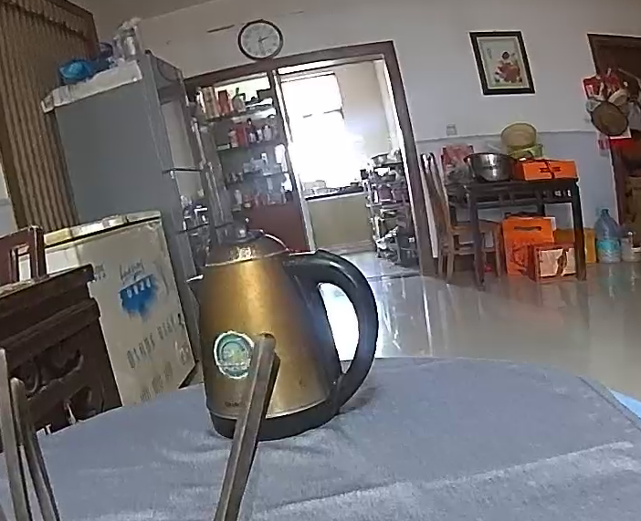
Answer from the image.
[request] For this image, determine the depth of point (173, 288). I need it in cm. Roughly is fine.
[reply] approx. 280 centimeters
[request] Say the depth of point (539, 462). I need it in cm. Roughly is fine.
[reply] approx. 46 centimeters
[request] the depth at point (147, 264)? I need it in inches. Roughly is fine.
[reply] approx. 97 inches
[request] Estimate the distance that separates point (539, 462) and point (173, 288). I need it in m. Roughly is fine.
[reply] approx. 2.53 meters
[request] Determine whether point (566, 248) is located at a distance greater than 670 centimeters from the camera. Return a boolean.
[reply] false
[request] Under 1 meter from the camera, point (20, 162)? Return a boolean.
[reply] false
